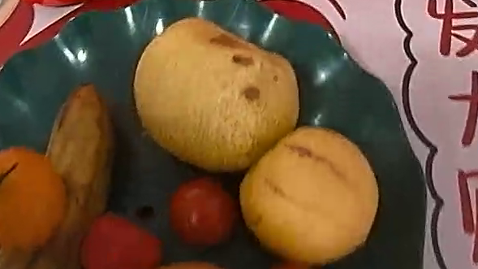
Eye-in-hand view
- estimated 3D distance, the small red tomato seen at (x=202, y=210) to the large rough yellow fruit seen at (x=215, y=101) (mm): 47
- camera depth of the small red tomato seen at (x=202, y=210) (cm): 20.4
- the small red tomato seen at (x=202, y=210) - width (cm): 3.0
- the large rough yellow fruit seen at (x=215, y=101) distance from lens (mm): 184
